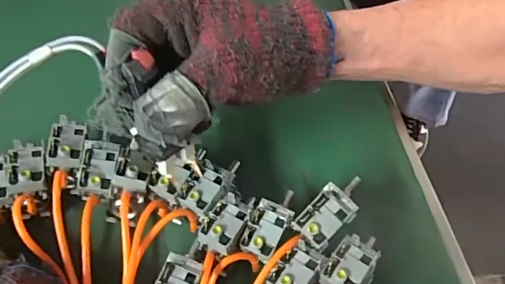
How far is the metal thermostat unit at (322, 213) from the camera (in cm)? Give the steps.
Edge pixels: (360, 178), (304, 240)
Actual size ≈ 5.4 cm
Apparent size = √((360 - 304)² + (240 - 178)²) = 84 px
Focal length ≈ 420 px
Distance from the camera = focal length × actual size / apparent size = 420 × 5.4 / 84 = 27.0 cm
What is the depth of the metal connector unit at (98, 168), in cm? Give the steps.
Edge pixels: (100, 140), (87, 195)
Actual size ≈ 4.0 cm
Apparent size = √((100 - 87)² + (195 - 140)²) = 57 px
Distance from the camera = focal length × actual size / apparent size = 420 × 4.0 / 57 = 29.5 cm
